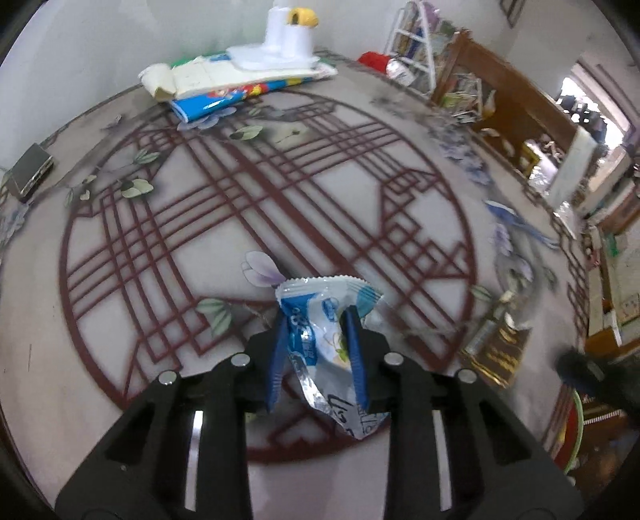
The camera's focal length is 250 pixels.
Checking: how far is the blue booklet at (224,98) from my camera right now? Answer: About 262 mm
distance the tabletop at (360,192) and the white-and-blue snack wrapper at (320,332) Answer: About 151 mm
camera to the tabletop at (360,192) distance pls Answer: About 224 mm
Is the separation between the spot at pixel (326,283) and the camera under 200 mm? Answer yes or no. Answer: Yes
